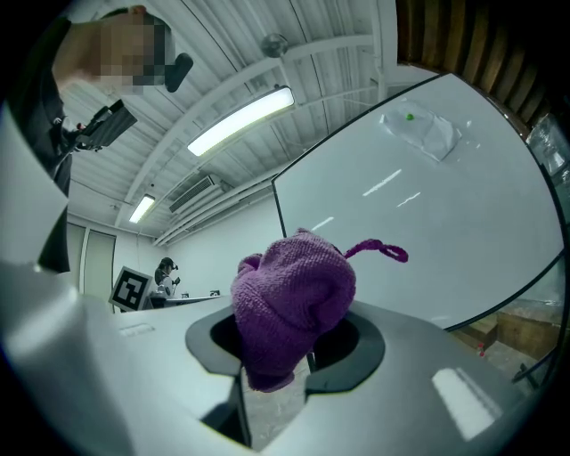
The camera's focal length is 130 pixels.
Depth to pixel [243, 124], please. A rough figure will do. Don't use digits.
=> one hundred nine centimetres
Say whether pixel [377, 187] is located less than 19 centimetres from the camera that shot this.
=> no
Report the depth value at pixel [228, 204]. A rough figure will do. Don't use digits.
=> two hundred twenty-seven centimetres
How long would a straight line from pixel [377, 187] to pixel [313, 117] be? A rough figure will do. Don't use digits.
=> one hundred sixty-seven centimetres
